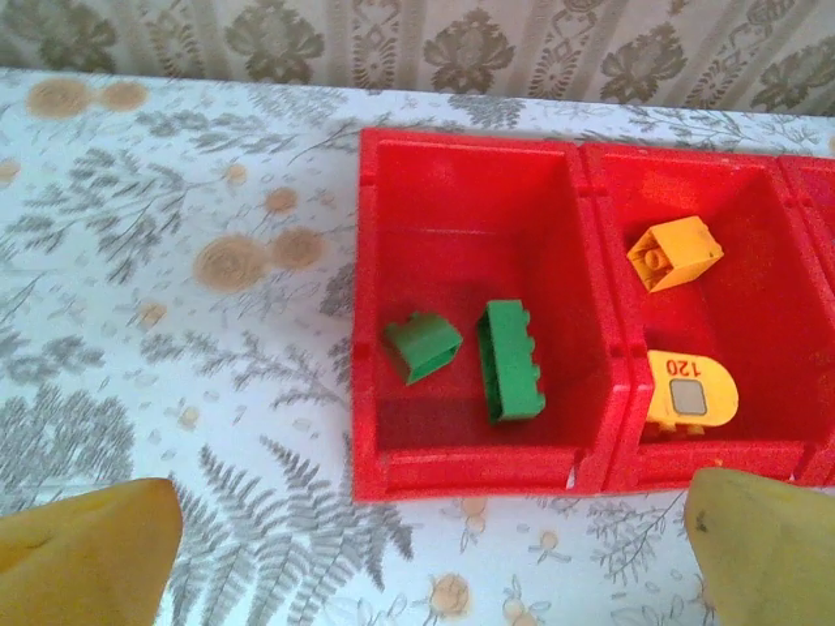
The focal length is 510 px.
In the left-right direction, the yellow lego at (676, 251) is displaced from the claw by 15.4 centimetres right.
Measured sideways from the fingers, the position of the green lego at (505, 346) is 4.2 centimetres right.
The yellow lego at (676, 251) sits 31.1 centimetres from the camera.
